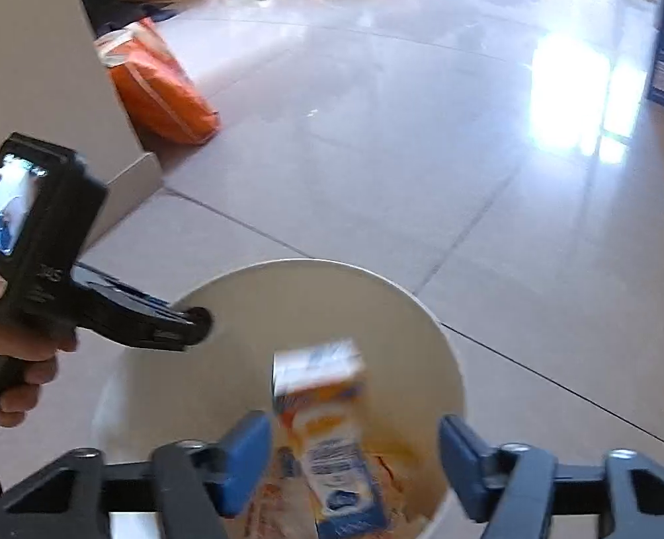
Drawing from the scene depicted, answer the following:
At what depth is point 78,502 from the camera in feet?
0.223

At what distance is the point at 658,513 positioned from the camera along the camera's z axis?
65 millimetres

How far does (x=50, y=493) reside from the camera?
74 mm

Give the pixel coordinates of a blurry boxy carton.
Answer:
(330, 438)

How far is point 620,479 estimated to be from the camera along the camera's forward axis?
70 mm

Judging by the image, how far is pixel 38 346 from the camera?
19.4 centimetres

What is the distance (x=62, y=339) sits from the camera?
209mm

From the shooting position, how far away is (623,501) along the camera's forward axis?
0.063 meters

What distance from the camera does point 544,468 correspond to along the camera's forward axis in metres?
0.082
